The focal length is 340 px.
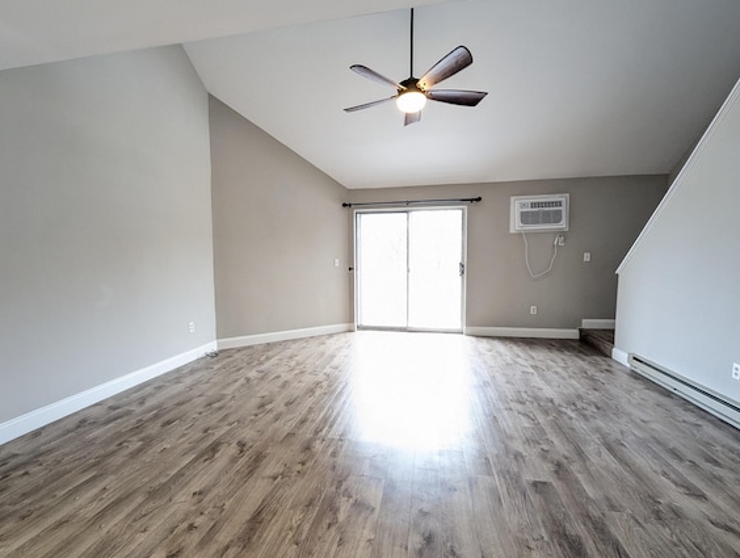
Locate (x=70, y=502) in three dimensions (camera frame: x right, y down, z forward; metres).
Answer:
(-1.54, 1.14, 1.73)

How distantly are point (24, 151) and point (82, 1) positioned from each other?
4.53ft

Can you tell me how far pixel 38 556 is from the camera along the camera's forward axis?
1405 mm

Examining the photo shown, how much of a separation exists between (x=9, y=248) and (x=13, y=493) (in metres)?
1.52

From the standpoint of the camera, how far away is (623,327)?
4072mm

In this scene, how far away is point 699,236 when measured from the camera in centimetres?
294

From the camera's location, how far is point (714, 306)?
2791 millimetres

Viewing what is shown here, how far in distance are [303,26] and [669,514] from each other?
410 cm

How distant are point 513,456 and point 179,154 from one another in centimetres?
424

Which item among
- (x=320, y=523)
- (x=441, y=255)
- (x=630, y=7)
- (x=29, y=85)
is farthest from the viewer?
(x=441, y=255)

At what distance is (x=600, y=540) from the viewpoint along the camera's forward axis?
1.56 m

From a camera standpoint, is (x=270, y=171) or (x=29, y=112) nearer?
(x=29, y=112)

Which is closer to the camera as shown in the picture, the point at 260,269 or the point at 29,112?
the point at 29,112

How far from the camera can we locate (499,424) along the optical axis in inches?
103

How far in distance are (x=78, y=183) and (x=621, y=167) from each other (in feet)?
20.7

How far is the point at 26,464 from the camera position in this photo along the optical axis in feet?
6.69

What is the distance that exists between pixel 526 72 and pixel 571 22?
523 mm

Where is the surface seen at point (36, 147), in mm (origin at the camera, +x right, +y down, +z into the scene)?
(-2432, -955, 2370)

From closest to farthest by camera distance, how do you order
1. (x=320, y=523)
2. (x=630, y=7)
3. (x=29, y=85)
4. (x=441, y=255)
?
(x=320, y=523) < (x=29, y=85) < (x=630, y=7) < (x=441, y=255)

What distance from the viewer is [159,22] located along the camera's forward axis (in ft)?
5.64

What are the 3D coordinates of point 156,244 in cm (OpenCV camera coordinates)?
(-223, -36, 348)

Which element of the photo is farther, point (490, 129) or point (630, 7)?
point (490, 129)

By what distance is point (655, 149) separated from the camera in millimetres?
4509
